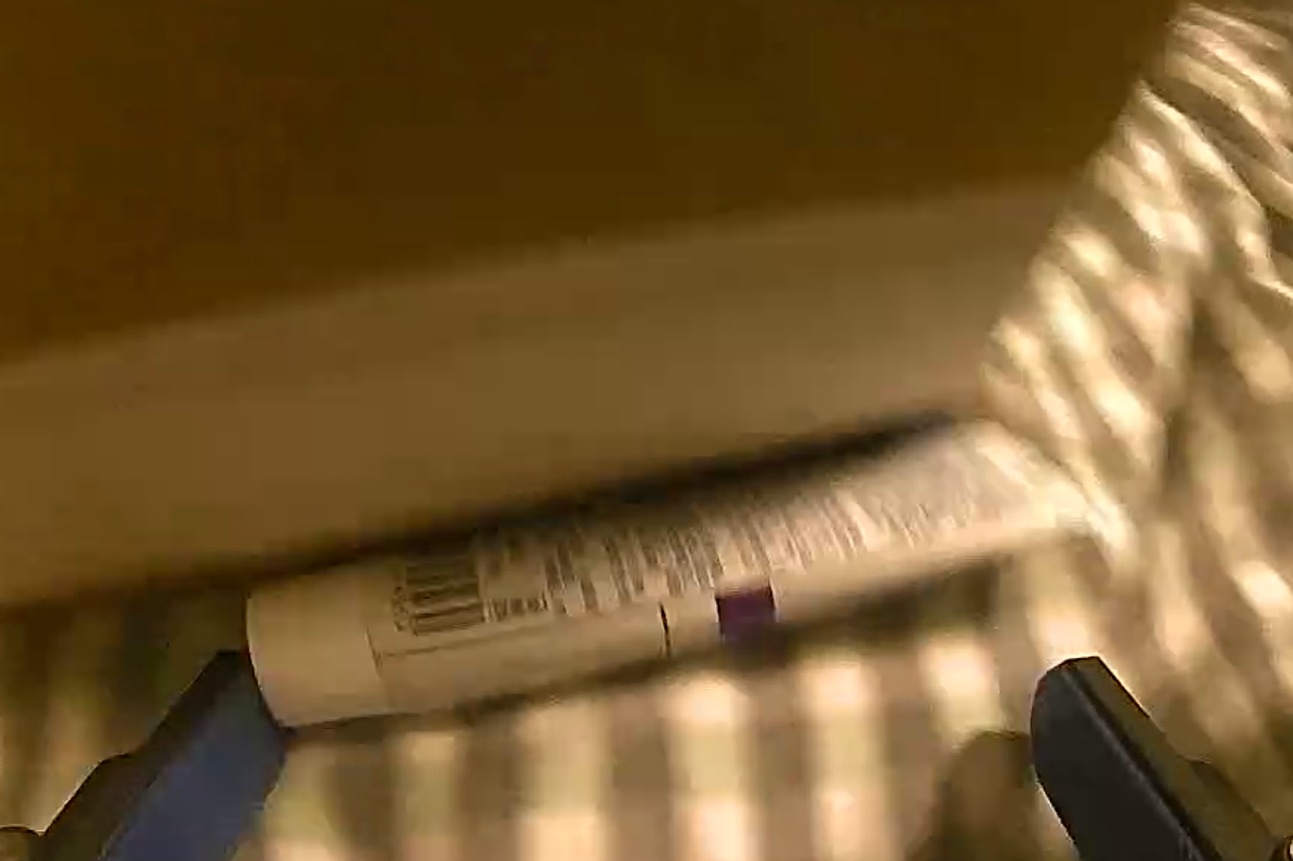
Q: how wide the tube at pixel (635,599) is?
A: 19 millimeters
Q: Measure the straight-line distance from the box at pixel (334,104) to the tube at pixel (635,599).
A: 72 millimeters
Q: Estimate the camera's range to the tube at pixel (635,599).
A: 107 millimeters
